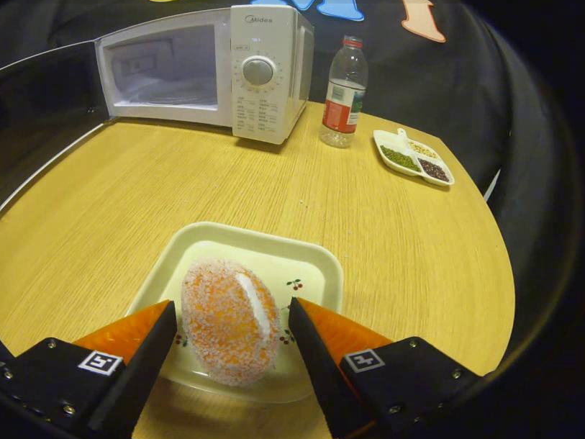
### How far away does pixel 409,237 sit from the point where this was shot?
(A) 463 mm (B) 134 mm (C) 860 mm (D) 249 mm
(D)

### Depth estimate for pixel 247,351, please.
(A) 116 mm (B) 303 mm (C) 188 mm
(A)

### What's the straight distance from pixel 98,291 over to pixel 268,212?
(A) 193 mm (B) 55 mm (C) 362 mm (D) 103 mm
(A)

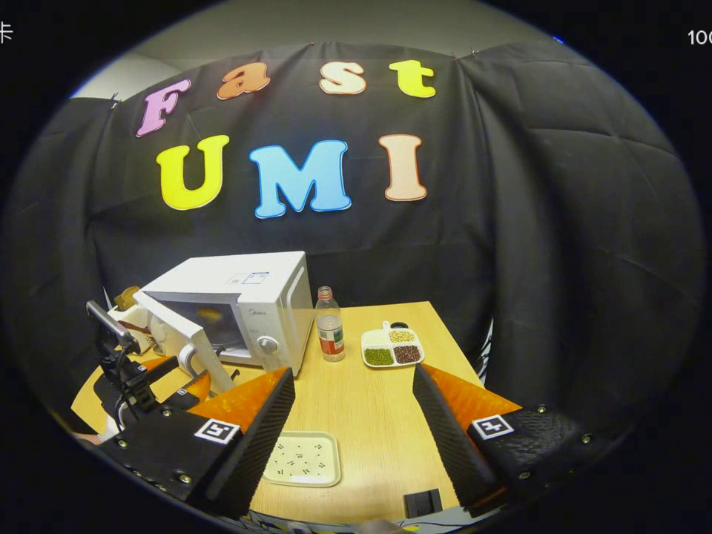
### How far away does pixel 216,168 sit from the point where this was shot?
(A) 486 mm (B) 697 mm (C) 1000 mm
(B)

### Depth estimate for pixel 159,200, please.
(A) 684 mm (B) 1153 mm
(A)

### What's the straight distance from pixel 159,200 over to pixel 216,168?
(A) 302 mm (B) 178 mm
(A)

